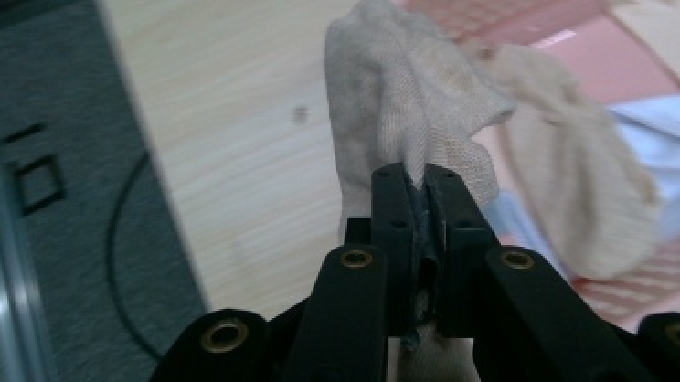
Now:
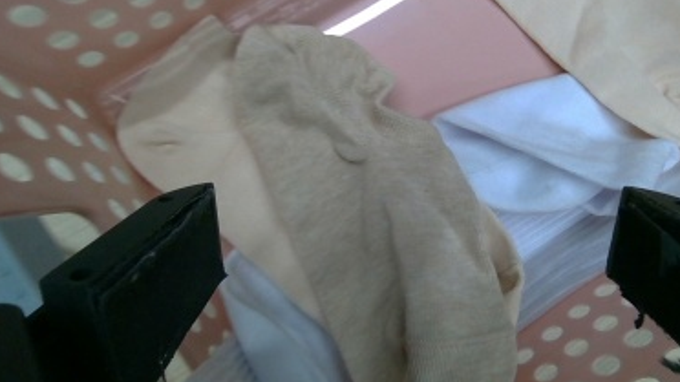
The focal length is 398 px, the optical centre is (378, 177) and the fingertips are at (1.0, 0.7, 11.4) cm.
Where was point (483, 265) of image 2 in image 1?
[634, 187]
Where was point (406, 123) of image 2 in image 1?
[589, 105]
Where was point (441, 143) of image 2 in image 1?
[608, 118]
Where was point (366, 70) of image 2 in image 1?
[563, 74]
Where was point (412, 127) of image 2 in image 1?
[593, 107]
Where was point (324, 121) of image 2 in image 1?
[539, 99]
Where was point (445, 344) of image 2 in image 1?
[615, 214]
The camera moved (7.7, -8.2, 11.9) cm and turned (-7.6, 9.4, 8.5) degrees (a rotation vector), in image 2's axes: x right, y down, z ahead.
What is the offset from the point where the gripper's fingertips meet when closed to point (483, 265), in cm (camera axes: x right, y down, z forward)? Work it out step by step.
Match in image 1: (634, 187)
Lens distortion: small
With the camera's turn undone = (634, 187) rotated by (7.6, -9.4, -8.5) degrees = (547, 105)
Disparity in y = 105 - 265 = -160 px
Pixels from centre = 105 - 177 = -72 px
Depth = (focal length * move down - pixels from centre * move ahead) / disparity = (398 * (-8.2) - (-72) * 11.9) / (-160) = (-3263.6 - (-856.8)) / (-160) = -2406.8 / (-160) = 15.0 cm
Right of the camera = (x - centre x) * depth / focal length = (483 - 378) * 15.0 / 398 = 4.0 cm
Down from the camera = (y - centre y) * depth / focal length = (265 - 177) * 15.0 / 398 = 3.3 cm
Offset = (right, down, depth) - fingertips = (4.0, 3.3, 15.0) - (1.0, 0.7, 11.4) = (3.0, 2.6, 3.6) cm
Between the fingers? no
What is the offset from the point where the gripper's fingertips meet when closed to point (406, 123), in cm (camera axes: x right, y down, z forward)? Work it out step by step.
Match in image 1: (589, 105)
Lens distortion: small
With the camera's turn undone = (589, 105) rotated by (7.6, -9.4, -8.5) degrees = (502, 31)
Disparity in x = 502 - 406 = 96 px
Pixels from centre = 502 - 378 = 124 px
Depth = (focal length * move right - pixels from centre * move ahead) / disparity = (398 * 7.7 - 124 * 11.9) / 96 = (3064.6 - 1475.6) / 96 = 1589 / 96 = 16.6 cm
Right of the camera = (x - centre x) * depth / focal length = (406 - 378) * 16.6 / 398 = 1.2 cm
Down from the camera = (y - centre y) * depth / focal length = (123 - 177) * 16.6 / 398 = -2.3 cm
Offset = (right, down, depth) - fingertips = (1.2, -2.3, 16.6) - (1.0, 0.7, 11.4) = (0.2, -3.0, 5.2) cm
Between the fingers? no
